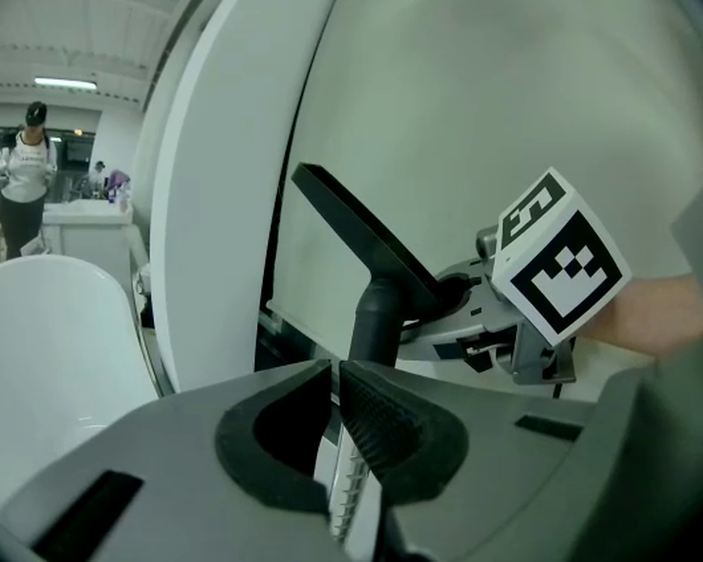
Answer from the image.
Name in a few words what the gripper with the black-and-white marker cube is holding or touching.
The flat black head of a tool
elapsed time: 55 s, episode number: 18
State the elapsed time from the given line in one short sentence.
The elapsed time is 55 s.
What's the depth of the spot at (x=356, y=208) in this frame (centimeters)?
14.6
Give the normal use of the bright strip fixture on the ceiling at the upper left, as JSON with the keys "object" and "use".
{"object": "ceiling light", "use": "lighting the room"}
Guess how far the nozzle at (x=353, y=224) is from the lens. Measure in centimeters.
14.9
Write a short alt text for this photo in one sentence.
Two grippers work around a black-headed tool in a pale room, with people in the background.
